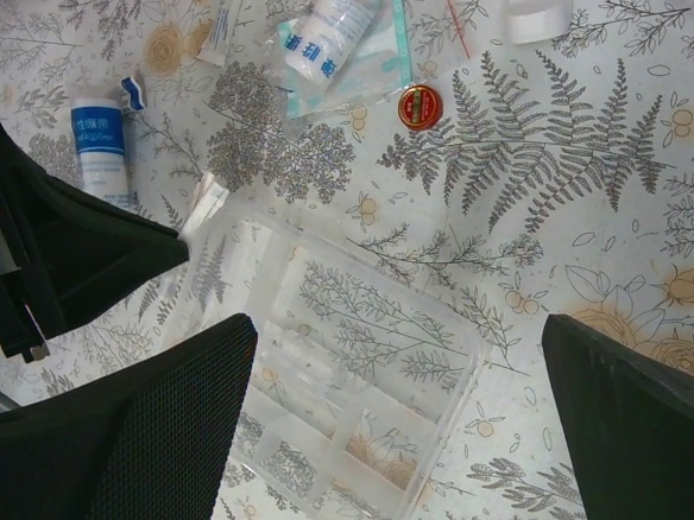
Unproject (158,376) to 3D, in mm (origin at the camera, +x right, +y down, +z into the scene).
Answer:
(-35, 22, 99)

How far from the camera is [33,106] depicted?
0.48m

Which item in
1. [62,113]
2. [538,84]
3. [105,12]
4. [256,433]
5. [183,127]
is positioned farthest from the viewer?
[62,113]

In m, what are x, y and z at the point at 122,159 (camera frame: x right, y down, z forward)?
(-0.169, -0.076, 0.410)

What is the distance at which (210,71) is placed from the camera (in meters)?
0.38

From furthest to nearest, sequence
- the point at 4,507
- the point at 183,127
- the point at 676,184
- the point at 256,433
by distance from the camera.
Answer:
1. the point at 183,127
2. the point at 256,433
3. the point at 676,184
4. the point at 4,507

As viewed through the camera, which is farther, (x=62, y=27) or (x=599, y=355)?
(x=62, y=27)

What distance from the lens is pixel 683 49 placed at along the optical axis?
23.7 cm

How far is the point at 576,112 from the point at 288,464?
0.949ft

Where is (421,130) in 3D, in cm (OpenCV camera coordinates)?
(4.5, -7.8, 30.4)

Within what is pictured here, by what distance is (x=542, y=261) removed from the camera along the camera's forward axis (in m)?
0.27

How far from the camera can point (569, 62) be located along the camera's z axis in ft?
0.86

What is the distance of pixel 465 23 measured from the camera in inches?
11.46

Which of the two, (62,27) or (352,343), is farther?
(62,27)

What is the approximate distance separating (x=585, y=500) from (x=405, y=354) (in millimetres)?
199

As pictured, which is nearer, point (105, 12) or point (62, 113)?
point (105, 12)

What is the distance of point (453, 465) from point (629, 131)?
21.2 centimetres

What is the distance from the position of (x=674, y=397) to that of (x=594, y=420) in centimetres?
3.1

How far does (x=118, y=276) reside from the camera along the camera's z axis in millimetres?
287

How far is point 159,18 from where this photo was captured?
1.335ft

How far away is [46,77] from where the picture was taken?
47.2 cm

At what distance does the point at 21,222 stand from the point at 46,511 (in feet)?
0.63
